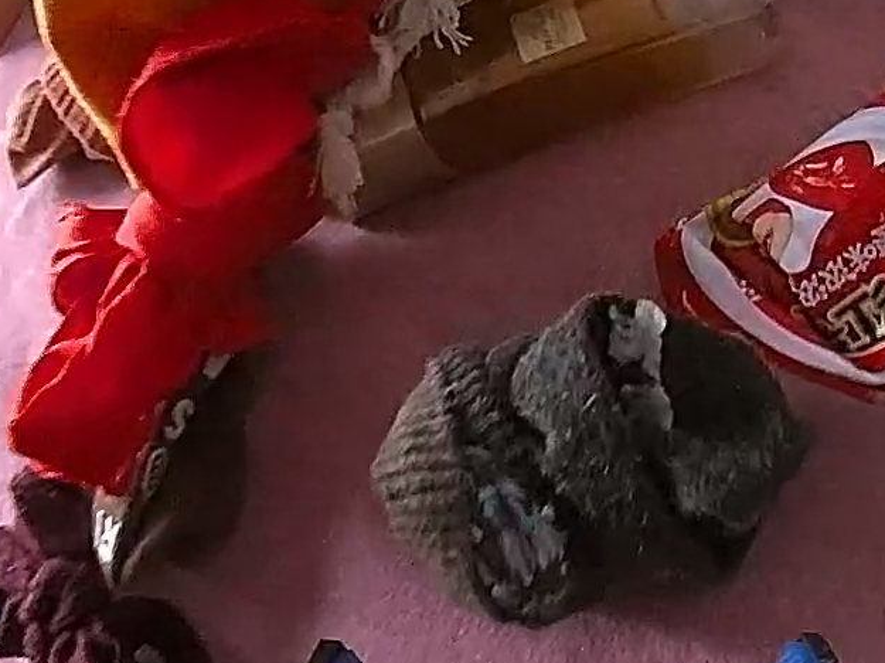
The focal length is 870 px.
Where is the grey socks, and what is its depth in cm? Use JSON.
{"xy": [588, 462], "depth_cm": 14.2}
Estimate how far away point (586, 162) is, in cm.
20.1
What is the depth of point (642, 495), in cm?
14.1
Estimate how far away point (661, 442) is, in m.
0.141
